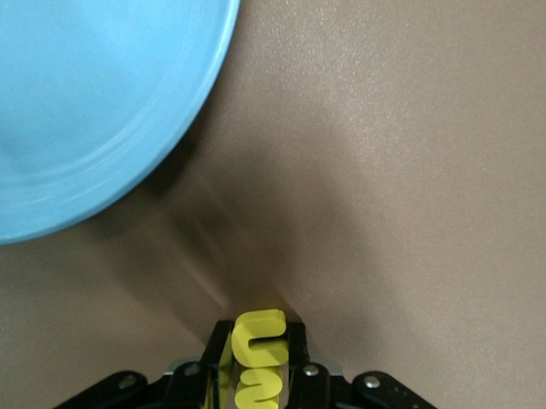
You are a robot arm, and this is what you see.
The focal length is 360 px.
Q: Compared with the blue plate at (78, 105), is pixel (157, 276) closer to the camera? True or false?
A: False.
Q: Compared with pixel (246, 235), is pixel (146, 49) closer to the camera? True or false?
A: True.
Q: what depth is pixel (94, 35) at
No need to be exact.
A: Roughly 12 cm.
Q: How distant is pixel (5, 78) from the blue plate at (78, 105)? No need to be exact.
A: Roughly 3 cm.
Q: Tell me how far it is between pixel (157, 276) and pixel (527, 113). No need to be exact.
A: Roughly 16 cm.
Q: How much distance separates the camera from pixel (527, 113)? No need to be exact.
A: Roughly 13 cm.
